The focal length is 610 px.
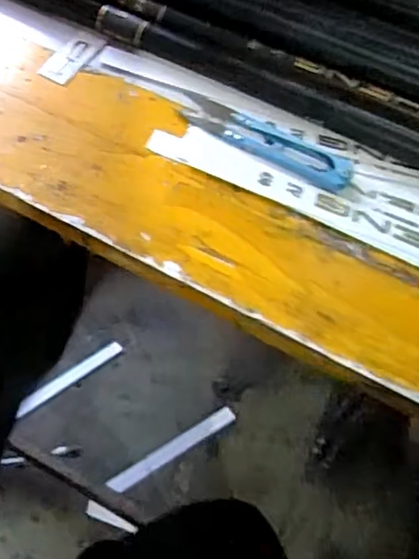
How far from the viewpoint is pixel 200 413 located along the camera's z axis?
3.365 ft

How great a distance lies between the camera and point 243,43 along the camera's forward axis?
0.37 meters

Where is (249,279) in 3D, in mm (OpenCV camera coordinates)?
(17, -1, 300)

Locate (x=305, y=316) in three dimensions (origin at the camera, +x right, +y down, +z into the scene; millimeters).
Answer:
(41, 14, 296)

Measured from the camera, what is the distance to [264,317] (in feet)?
0.95

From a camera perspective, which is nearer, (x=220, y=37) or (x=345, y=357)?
(x=345, y=357)

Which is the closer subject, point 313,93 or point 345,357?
point 345,357

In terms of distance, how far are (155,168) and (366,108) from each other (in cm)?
12.9

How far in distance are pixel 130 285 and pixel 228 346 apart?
0.18m

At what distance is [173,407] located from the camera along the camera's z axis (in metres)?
1.02

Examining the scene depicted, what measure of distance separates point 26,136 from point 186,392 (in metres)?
0.76

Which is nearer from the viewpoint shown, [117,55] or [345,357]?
[345,357]

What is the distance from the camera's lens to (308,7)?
1.259 feet

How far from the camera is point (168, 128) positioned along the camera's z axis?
1.117ft

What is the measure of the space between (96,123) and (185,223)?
82 millimetres

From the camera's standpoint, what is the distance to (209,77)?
1.193ft

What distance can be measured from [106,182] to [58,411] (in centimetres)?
73.4

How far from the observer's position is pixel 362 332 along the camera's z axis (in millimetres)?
298

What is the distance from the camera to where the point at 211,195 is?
32.2 centimetres

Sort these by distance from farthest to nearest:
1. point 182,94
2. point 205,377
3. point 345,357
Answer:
point 205,377
point 182,94
point 345,357

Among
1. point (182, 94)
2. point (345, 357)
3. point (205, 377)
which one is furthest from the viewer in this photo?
point (205, 377)

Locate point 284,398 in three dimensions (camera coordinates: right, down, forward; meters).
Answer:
(0.106, 0.174, 1.034)

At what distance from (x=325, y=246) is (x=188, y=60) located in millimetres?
141
